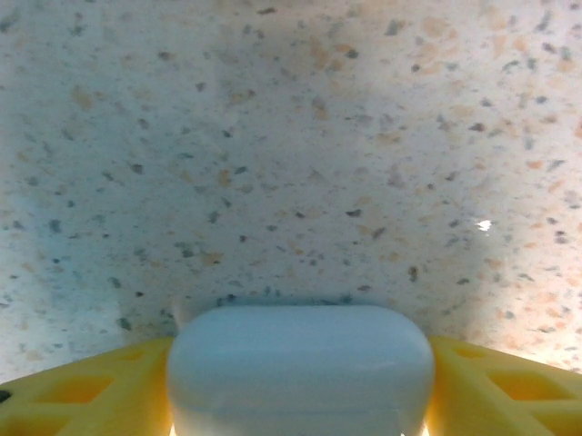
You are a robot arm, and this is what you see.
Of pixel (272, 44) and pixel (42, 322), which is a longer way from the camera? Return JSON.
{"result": "pixel (42, 322)"}
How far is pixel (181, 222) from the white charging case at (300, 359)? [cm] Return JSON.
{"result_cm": 3.9}
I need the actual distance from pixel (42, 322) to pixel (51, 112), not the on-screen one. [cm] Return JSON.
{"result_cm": 5.3}
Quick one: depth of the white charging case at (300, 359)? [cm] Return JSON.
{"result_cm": 7.2}
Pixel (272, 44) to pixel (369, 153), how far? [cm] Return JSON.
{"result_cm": 2.9}
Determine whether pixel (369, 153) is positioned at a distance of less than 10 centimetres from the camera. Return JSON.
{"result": true}
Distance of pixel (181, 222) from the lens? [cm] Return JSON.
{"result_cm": 8.0}
